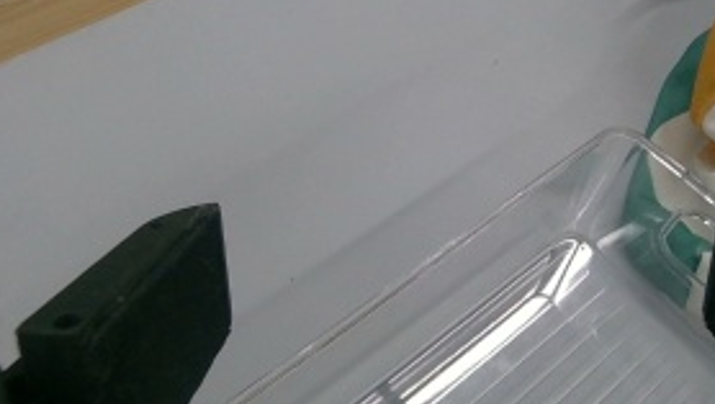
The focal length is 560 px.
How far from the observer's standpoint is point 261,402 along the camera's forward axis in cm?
22.4

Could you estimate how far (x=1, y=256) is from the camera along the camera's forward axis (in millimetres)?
270

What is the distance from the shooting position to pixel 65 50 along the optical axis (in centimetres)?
34.0

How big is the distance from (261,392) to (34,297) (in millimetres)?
112

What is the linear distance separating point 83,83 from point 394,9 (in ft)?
0.60

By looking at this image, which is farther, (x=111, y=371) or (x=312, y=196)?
(x=312, y=196)

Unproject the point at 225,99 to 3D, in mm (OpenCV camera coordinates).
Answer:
(-71, -56, 312)

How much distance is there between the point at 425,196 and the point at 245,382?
0.12 metres

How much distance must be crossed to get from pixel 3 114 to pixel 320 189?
0.18m

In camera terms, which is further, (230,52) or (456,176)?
(230,52)

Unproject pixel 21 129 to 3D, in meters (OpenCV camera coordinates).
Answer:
(-0.176, -0.038, 0.310)

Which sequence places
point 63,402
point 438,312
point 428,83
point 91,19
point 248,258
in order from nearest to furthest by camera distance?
point 63,402, point 438,312, point 248,258, point 428,83, point 91,19

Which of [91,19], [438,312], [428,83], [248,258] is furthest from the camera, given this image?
[91,19]

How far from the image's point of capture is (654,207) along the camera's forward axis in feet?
0.78

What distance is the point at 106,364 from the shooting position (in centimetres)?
6.7

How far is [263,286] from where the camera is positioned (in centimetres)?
25.0

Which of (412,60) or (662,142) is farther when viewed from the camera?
(412,60)

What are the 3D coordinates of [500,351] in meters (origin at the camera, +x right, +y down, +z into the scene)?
(0.059, 0.061, 0.226)

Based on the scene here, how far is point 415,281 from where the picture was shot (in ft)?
0.81

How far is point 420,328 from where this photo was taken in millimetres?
234

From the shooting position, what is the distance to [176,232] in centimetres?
8.6

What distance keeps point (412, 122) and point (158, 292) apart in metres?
0.23

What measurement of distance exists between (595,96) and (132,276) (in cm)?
28.0
